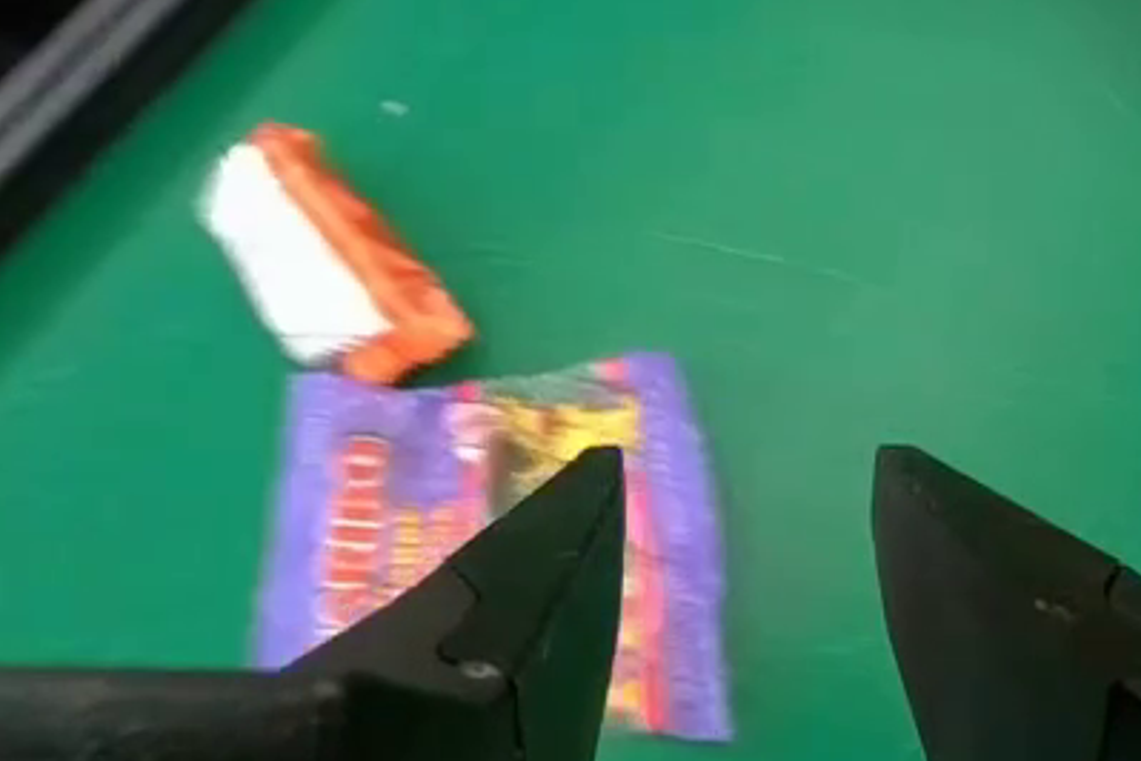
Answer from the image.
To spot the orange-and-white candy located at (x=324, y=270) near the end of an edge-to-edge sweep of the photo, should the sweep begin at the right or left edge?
right
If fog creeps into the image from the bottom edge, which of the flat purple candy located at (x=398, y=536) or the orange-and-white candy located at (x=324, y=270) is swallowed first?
the flat purple candy
